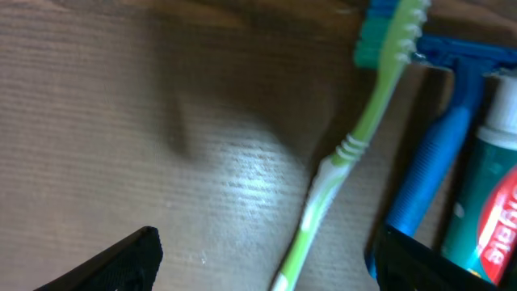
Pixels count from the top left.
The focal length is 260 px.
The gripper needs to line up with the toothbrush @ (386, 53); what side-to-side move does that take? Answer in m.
Right 0.047 m.
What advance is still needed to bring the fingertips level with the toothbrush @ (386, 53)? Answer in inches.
~1.2 in.
